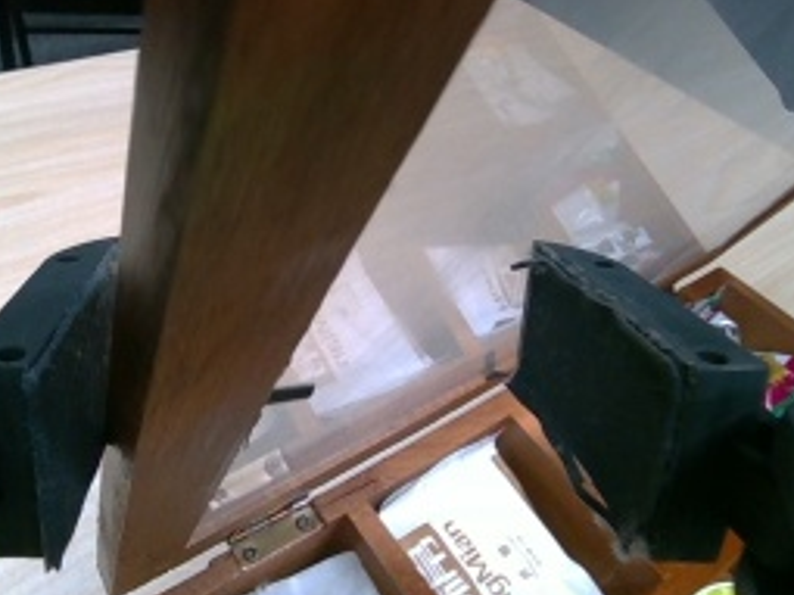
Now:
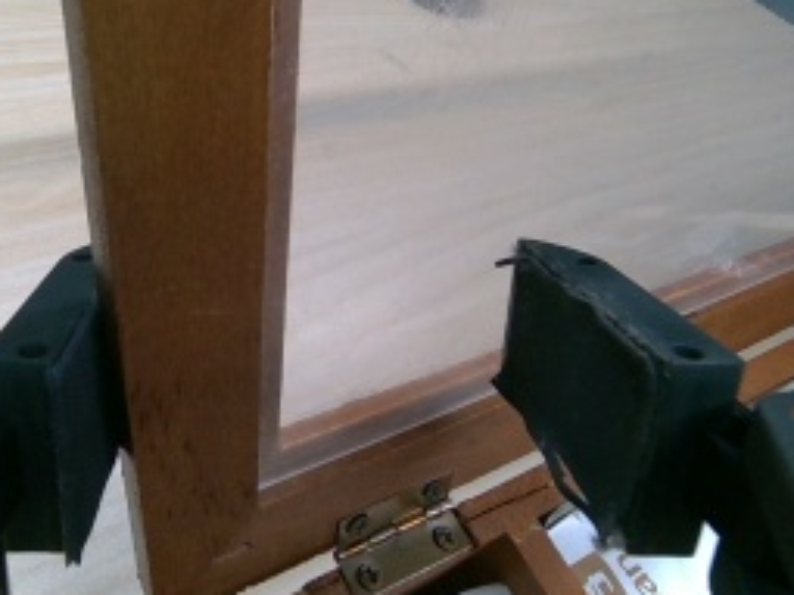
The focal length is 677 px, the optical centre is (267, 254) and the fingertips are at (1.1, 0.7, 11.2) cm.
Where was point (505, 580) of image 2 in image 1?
[354, 549]
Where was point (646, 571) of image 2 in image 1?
[464, 532]
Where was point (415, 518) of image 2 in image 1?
[283, 511]
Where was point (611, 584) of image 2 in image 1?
[437, 543]
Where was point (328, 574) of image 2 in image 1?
[224, 553]
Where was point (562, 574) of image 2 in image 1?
[388, 543]
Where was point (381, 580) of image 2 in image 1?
[258, 554]
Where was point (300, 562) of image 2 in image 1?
[211, 547]
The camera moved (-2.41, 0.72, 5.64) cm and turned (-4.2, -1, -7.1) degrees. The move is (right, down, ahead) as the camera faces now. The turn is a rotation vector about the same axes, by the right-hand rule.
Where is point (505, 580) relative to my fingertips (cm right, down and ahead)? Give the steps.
In image 1: (354, 549)
Lens distortion: small
Without the rotation = (354, 549) rotated by (4.2, 1, 7.1) degrees = (330, 501)
Disparity in x = 330 - 505 = -175 px
Pixels from centre = 330 - 267 = 63 px
Depth = (focal length · move right - pixels from centre · move ahead) / disparity = (677 · (-2.41) - 63 · 5.64) / (-175) = (-1631.57 - 355.32) / (-175) = -1986.89 / (-175) = 11.4 cm
Right of the camera = (x - centre x) · depth / focal length = (505 - 267) · 11.4 / 677 = 4.0 cm
Down from the camera = (y - centre y) · depth / focal length = (580 - 254) · 11.4 / 677 = 5.5 cm
From the fingertips = (right, down, depth) - fingertips = (4.0, 5.5, 11.4) - (1.1, 0.7, 11.2) = (2.9, 4.8, 0.2) cm
Between the fingers? no
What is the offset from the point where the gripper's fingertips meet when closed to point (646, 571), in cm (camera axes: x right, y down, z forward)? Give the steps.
In image 1: (464, 532)
Lens distortion: small
Without the rotation = (464, 532) rotated by (4.2, 1, 7.1) degrees = (439, 499)
Disparity in x = 439 - 646 = -207 px
Pixels from centre = 439 - 267 = 172 px
Depth = (focal length · move right - pixels from centre · move ahead) / disparity = (677 · (-2.41) - 172 · 5.64) / (-207) = (-1631.57 - 970.08) / (-207) = -2601.65 / (-207) = 12.6 cm
Right of the camera = (x - centre x) · depth / focal length = (646 - 267) · 12.6 / 677 = 7.1 cm
Down from the camera = (y - centre y) · depth / focal length = (571 - 254) · 12.6 / 677 = 5.9 cm
From the fingertips = (right, down, depth) - fingertips = (7.1, 5.9, 12.6) - (1.1, 0.7, 11.2) = (6.0, 5.2, 1.4) cm
Between the fingers? no
